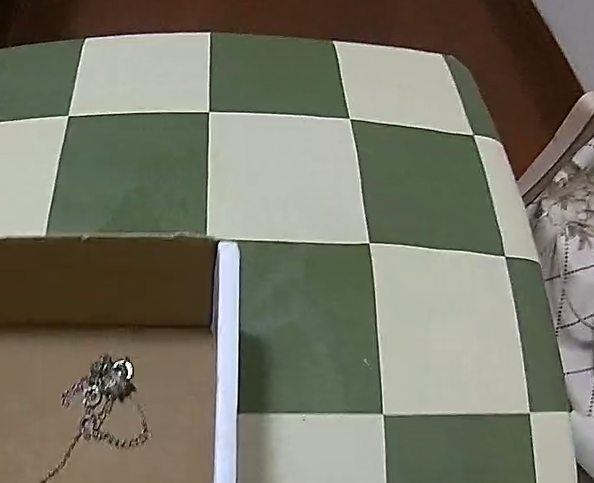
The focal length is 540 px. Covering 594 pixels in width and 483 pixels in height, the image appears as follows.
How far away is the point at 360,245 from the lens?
0.823ft

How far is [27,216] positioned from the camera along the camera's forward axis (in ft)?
0.766

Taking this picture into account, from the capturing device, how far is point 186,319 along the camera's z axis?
209 mm

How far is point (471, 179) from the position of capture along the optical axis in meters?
0.285

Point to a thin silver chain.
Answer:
[104,405]

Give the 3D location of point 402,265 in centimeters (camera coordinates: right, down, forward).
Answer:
(4.8, 1.0, 25.0)

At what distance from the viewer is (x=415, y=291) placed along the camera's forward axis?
0.801ft

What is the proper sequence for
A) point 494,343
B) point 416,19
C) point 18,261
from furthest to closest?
point 416,19
point 494,343
point 18,261

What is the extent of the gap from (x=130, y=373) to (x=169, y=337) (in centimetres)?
2.2

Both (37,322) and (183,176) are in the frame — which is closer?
(37,322)

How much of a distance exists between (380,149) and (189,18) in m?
0.823

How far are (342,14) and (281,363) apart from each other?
0.981 metres

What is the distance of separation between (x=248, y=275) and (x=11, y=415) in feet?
0.378

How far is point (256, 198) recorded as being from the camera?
25.5 cm

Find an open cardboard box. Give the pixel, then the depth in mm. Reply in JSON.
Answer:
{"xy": [228, 430], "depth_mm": 134}

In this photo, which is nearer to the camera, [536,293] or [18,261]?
[18,261]

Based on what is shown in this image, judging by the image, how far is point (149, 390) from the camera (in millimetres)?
201

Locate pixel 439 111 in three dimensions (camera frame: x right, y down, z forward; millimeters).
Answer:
(84, -78, 307)

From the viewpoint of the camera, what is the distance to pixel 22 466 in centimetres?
17.8
